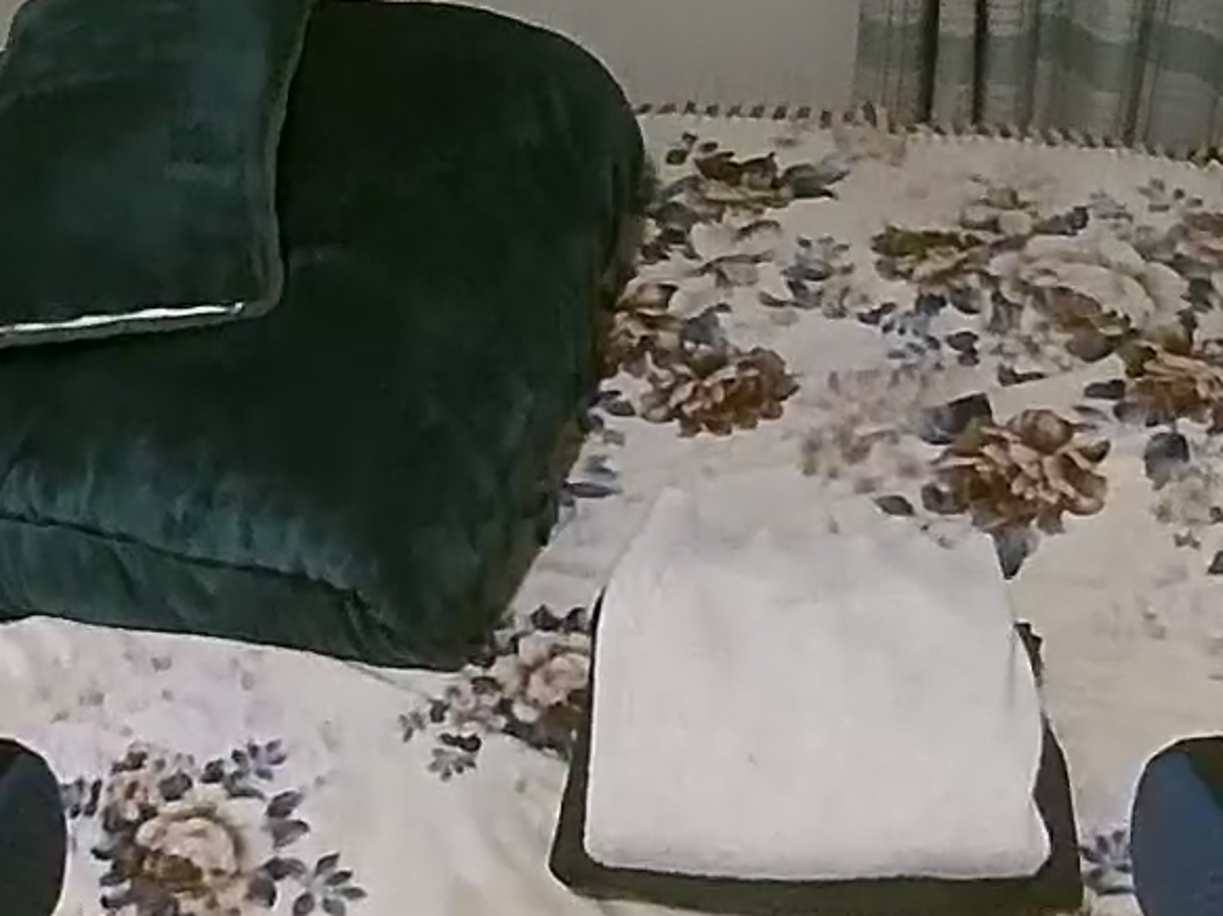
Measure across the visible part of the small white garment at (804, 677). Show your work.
Real span ~ 26.1 cm
Opposite edges: (593, 677), (1034, 677)
Apparent span = 1034 - 593 = 441 px
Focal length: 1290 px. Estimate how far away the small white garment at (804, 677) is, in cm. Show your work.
Depth = focal length * real span / apparent span = 1290 * 26.1 / 441 = 76.3 cm
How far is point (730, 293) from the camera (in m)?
1.292
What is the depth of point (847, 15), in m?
1.760
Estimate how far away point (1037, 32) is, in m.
1.673
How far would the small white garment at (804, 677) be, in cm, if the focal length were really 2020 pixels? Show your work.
Depth = focal length * real span / apparent span = 2020 * 26.1 / 441 = 119.6 cm
